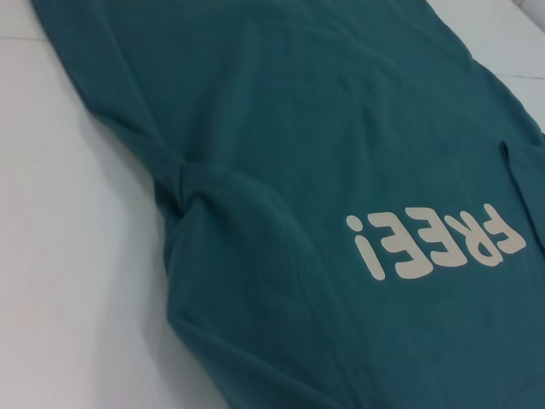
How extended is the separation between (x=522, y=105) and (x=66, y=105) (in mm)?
486

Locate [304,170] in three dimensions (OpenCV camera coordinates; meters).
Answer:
(0.027, -0.027, 0.371)

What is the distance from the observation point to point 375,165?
16.19 inches

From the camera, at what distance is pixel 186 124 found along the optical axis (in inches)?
13.82

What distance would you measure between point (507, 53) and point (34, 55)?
0.627 metres

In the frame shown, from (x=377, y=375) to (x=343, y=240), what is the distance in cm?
9.1

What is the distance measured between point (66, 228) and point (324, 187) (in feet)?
0.579

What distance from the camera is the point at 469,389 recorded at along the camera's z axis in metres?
0.304

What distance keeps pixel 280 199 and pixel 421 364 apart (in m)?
0.131

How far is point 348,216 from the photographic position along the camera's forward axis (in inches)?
14.09

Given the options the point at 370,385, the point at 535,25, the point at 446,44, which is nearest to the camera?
the point at 370,385

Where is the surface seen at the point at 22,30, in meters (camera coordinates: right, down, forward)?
(-0.163, -0.119, 0.349)

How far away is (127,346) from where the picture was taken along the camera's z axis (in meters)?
0.244

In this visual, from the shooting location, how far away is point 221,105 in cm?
38.0

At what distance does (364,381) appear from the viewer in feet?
0.897

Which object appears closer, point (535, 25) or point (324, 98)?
point (324, 98)

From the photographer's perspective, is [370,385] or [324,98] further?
[324,98]

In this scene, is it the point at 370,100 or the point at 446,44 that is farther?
the point at 446,44

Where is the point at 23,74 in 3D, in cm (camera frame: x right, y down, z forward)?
(-15.1, -8.3, 32.5)

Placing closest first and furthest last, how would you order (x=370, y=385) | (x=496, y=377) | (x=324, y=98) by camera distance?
(x=370, y=385), (x=496, y=377), (x=324, y=98)

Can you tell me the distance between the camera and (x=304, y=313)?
28.4cm

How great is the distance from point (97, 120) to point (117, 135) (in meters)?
0.021

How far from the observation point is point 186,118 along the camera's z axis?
356 millimetres
